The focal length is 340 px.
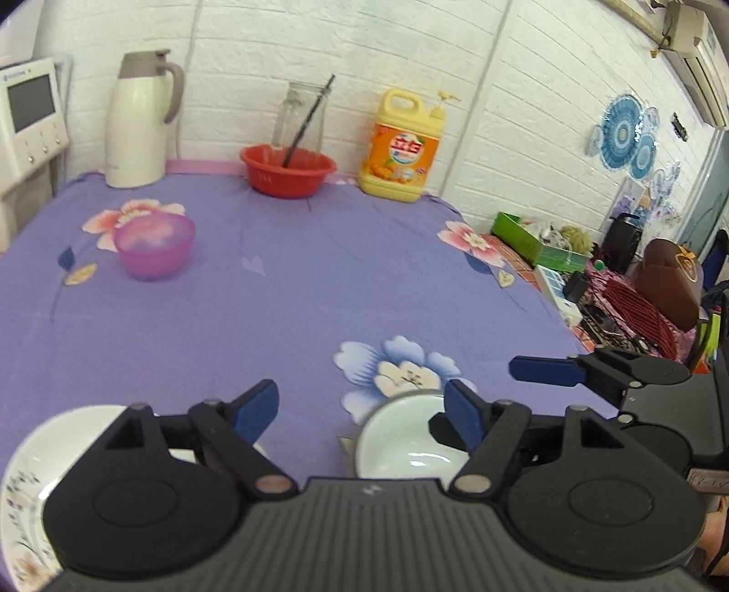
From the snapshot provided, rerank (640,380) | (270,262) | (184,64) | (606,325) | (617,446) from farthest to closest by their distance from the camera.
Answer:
(606,325)
(184,64)
(270,262)
(640,380)
(617,446)

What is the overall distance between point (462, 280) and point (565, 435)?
17.31 inches

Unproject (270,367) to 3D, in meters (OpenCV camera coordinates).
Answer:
(-0.092, 0.057, 0.284)

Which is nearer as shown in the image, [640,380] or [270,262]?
[640,380]

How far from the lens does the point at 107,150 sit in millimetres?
423

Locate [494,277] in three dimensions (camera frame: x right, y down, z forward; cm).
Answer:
(19.6, -4.2, 53.9)

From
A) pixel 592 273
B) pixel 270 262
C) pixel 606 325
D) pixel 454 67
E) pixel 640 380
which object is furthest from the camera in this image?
pixel 592 273

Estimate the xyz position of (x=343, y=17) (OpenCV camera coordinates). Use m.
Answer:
(-0.065, -0.583, 0.510)

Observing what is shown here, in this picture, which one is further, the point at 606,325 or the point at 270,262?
the point at 606,325

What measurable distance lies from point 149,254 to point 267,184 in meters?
0.306

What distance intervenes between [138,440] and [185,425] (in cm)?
1.6

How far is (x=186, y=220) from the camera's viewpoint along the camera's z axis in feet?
1.155

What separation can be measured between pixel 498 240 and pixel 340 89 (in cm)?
60.8

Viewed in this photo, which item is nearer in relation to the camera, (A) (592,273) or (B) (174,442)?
(B) (174,442)

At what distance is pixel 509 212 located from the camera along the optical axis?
3.227ft

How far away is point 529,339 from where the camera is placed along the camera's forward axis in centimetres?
43.0

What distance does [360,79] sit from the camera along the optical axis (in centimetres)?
61.6

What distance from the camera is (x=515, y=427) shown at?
8.2 centimetres

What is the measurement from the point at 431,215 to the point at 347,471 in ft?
1.917

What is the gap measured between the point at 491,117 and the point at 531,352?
2.154ft

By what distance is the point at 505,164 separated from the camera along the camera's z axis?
0.863 m

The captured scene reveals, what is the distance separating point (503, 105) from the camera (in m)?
0.738

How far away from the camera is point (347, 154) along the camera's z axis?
2.382 ft
